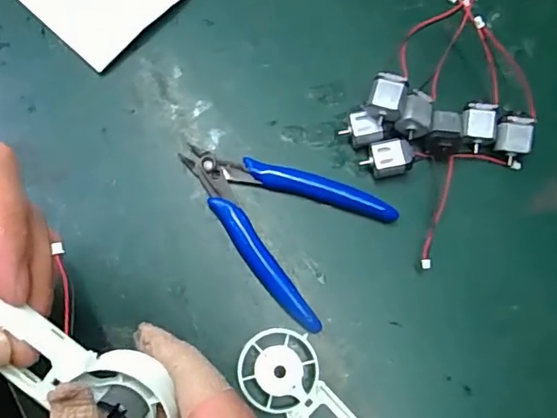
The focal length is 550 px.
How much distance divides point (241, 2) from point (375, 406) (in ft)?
0.810

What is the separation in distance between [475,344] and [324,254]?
0.093 m

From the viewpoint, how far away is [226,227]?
0.973 feet

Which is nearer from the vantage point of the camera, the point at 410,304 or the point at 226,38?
the point at 410,304

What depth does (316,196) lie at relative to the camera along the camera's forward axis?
305mm

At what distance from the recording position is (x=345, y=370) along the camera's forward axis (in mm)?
285

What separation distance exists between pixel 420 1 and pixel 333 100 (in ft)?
0.292

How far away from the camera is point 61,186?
12.06 inches

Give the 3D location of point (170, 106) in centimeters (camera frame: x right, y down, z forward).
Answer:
(-6.3, -5.9, 31.8)

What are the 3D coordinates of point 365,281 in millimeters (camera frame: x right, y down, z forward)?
(48, 40, 301)

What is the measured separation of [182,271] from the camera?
0.297 m

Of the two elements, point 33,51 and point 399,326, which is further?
point 33,51

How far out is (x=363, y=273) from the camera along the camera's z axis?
0.302m

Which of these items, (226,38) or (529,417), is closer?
(529,417)

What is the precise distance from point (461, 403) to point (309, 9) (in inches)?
9.58

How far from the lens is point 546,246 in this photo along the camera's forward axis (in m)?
0.308

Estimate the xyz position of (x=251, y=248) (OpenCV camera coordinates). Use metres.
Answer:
(-0.014, 0.021, 0.293)

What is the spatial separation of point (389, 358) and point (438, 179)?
105 millimetres

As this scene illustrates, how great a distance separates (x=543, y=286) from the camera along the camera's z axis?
0.302 m

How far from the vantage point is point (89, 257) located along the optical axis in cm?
29.5

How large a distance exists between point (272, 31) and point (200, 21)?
0.044 m
